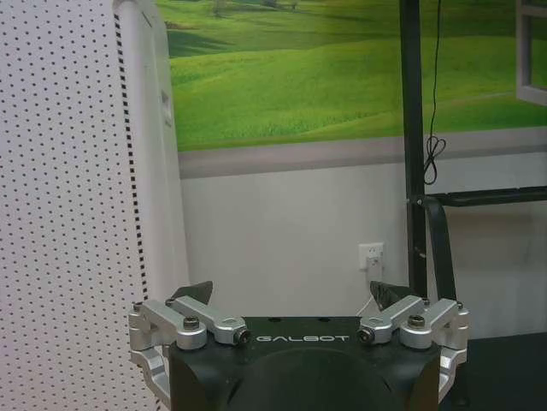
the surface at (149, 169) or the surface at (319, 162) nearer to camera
The surface at (149, 169).
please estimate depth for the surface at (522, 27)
Roughly 1.06 m.
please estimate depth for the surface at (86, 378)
Roughly 0.59 m.
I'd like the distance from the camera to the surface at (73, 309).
Roughly 0.57 m.
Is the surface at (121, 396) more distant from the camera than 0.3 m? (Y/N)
Y.
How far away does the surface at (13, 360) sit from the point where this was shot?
Roughly 0.57 m.
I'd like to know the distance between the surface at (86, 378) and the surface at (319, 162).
Roughly 0.80 m.
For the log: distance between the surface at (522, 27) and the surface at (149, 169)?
Roughly 1.22 m.
